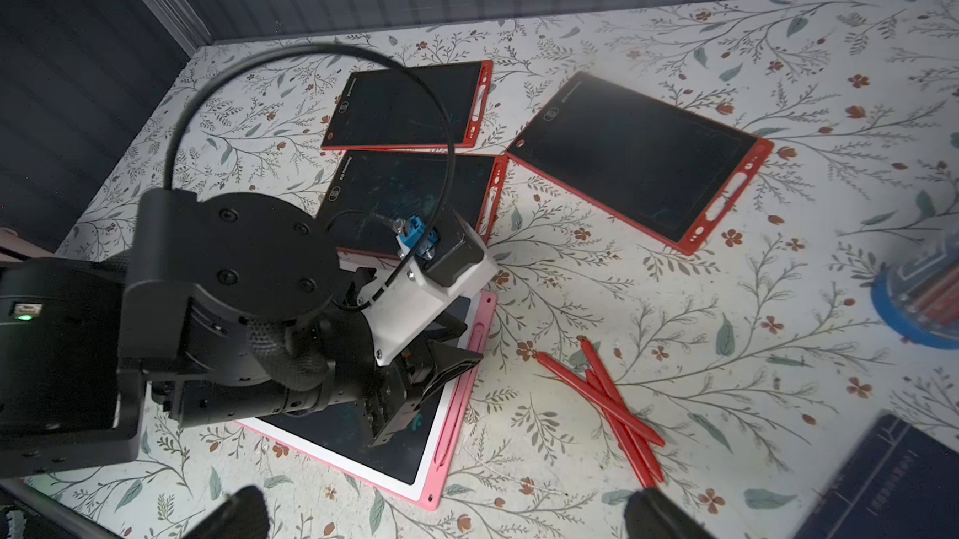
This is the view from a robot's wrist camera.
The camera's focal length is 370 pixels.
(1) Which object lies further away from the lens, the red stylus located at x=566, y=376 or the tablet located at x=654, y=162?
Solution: the tablet
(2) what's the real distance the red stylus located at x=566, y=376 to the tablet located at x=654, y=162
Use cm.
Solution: approx. 23.1 centimetres
